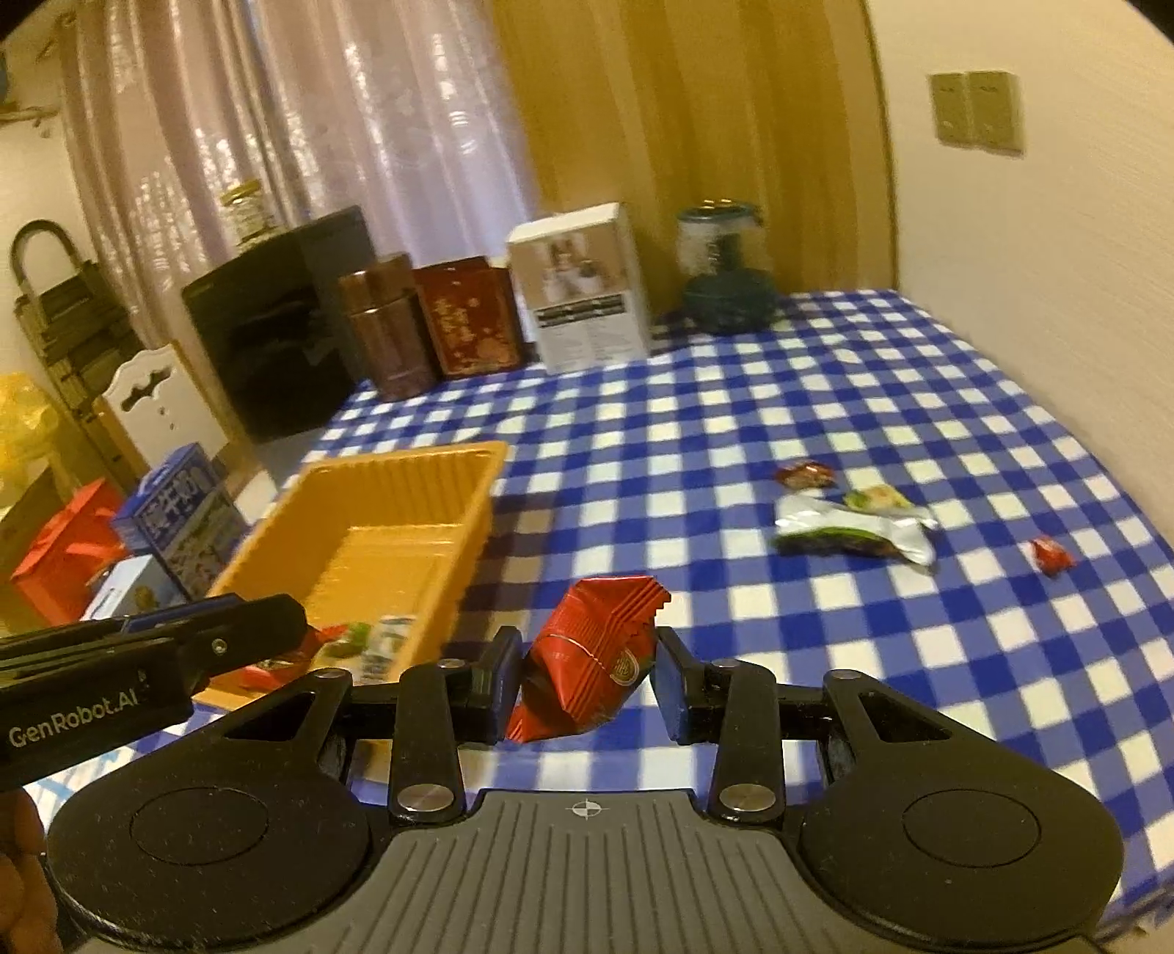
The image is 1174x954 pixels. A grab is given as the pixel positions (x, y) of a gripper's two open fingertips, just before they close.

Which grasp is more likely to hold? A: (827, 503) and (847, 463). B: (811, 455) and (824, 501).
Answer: B

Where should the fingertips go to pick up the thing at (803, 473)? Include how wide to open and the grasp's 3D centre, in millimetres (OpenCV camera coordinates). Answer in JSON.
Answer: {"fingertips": [[800, 456], [814, 501]], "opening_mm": 61, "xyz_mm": [178, -24, 413]}

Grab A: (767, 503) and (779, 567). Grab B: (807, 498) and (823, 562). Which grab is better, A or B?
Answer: B

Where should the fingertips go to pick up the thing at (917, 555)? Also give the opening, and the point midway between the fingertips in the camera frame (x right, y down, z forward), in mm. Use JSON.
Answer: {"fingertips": [[840, 489], [874, 570]], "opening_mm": 88, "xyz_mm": [191, 14, 354]}

